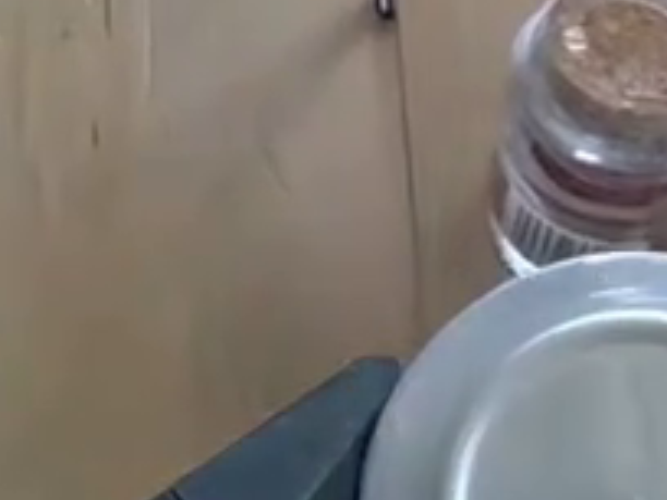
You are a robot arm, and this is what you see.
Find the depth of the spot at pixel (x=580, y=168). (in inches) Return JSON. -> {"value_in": 6.7}
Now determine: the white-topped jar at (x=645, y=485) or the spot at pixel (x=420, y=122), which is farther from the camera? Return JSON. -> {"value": "spot at pixel (x=420, y=122)"}
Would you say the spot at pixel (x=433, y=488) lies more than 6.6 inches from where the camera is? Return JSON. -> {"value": false}
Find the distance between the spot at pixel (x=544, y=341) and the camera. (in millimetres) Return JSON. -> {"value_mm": 84}
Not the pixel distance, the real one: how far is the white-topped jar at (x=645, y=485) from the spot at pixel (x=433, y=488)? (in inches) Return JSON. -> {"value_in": 0.6}
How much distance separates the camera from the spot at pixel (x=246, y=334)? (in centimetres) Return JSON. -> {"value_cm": 25.8}
